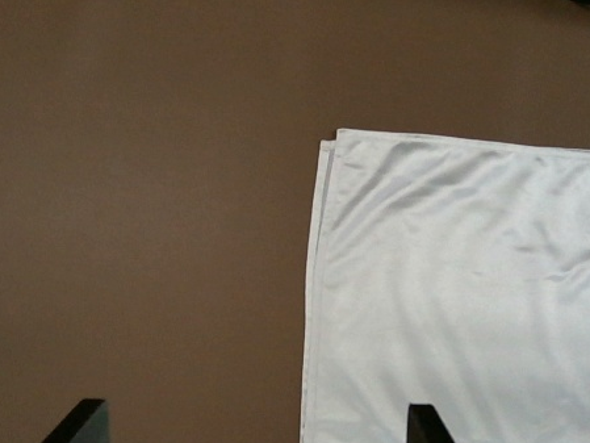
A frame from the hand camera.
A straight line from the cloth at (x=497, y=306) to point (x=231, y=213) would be 0.327 m long.
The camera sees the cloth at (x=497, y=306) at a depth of 0.588 m.
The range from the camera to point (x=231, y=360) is 0.584 m.
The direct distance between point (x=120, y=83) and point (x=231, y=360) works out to 0.354 m.
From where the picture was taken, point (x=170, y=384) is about 0.581 m away.
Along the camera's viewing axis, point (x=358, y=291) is 0.589 m out.
